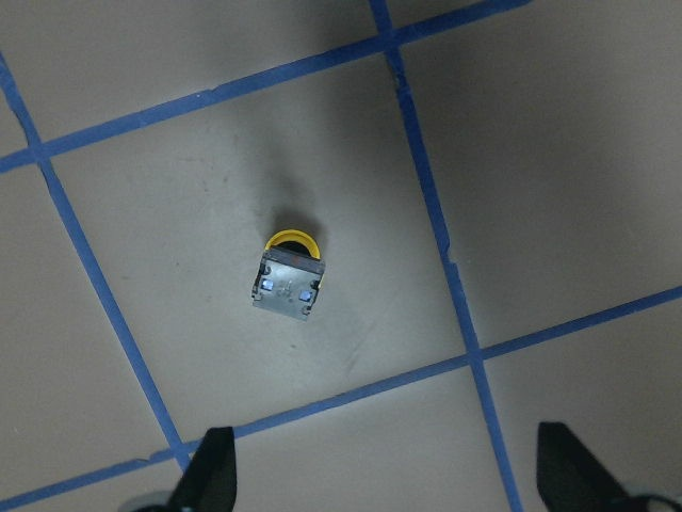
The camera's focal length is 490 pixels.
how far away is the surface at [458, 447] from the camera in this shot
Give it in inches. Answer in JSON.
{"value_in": 15}
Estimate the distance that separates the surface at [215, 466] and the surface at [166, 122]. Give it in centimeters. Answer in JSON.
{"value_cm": 25}
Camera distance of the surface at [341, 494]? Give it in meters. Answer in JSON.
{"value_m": 0.39}
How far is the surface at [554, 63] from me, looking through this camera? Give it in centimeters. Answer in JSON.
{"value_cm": 32}
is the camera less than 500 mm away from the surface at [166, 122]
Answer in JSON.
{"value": true}
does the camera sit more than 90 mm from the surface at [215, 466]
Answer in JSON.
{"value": true}
